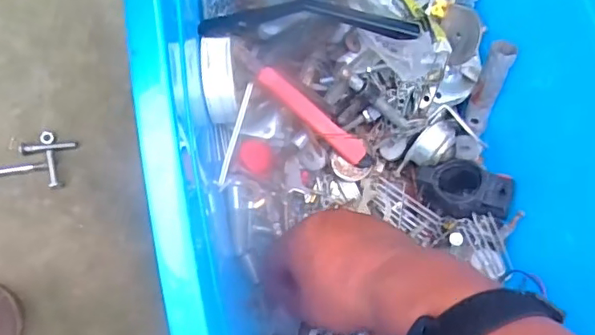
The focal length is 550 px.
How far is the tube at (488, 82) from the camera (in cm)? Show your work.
Edges: (508, 42), (470, 128)
Physical size ≈ 7.4 cm
Apparent size = √((508 - 470)² + (128 - 42)²) = 94 px
Distance = focal length · physical size / apparent size = 550 · 7.4 / 94 = 43.3 cm
